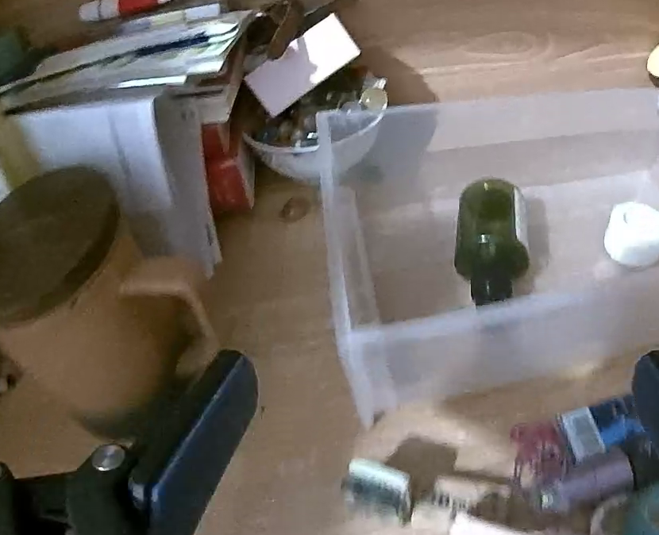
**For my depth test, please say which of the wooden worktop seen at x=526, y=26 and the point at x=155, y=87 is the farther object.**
wooden worktop seen at x=526, y=26

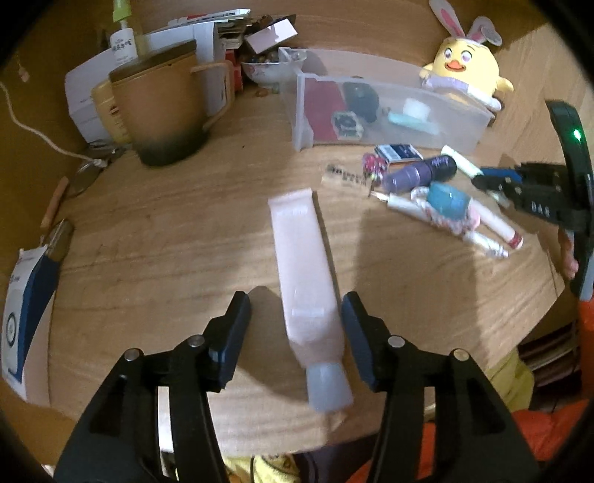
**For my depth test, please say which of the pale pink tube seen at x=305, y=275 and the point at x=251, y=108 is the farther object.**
point at x=251, y=108

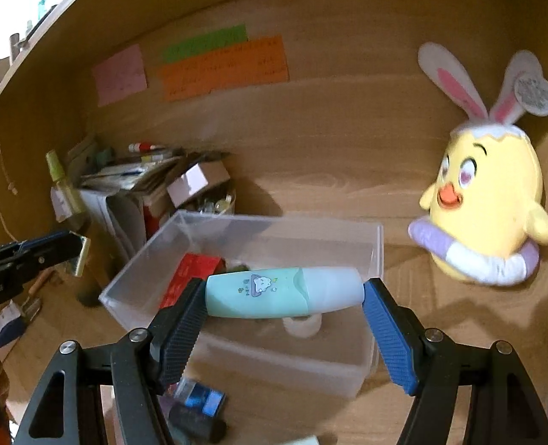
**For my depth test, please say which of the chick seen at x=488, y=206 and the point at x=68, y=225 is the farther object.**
point at x=68, y=225

